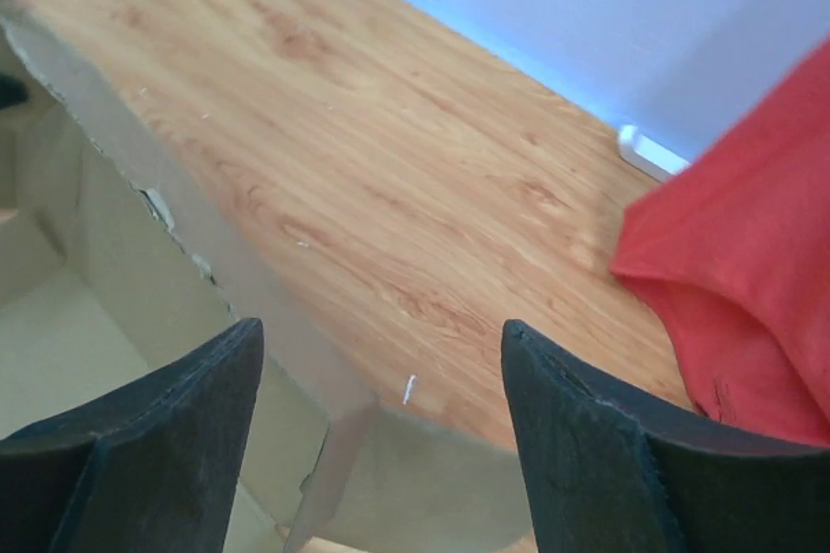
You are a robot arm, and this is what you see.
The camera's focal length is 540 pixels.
> teleop check: sideways distance from claw to the red cloth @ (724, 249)? (in centimetres)
26.9 centimeters to the right
> How far past the fingertips, in the pointing direction, is the red cloth? (in centimetres)
19.1 centimeters
